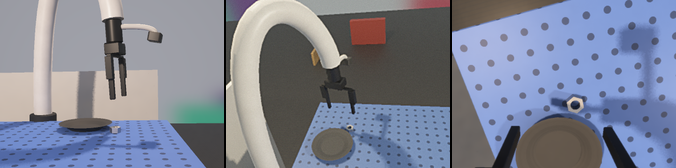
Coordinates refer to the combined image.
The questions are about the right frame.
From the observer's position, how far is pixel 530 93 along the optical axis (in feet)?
0.792

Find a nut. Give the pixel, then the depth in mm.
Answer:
(577, 107), 248 mm

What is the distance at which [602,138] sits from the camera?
0.277m

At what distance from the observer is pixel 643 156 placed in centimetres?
29.6

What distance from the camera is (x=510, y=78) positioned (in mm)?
231

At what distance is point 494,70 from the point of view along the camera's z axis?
0.740 ft

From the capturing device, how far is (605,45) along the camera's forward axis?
0.752ft

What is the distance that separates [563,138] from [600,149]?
0.066m

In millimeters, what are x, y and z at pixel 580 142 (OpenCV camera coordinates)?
(28, 103, 270)

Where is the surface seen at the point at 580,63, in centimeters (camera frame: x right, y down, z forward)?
(2.5, -3.4, 23.4)

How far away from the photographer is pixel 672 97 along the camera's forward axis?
0.265 meters

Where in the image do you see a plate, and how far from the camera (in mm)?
(558,155), 275 mm

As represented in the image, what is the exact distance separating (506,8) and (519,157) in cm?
103.6

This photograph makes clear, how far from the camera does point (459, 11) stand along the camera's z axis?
3.091 feet
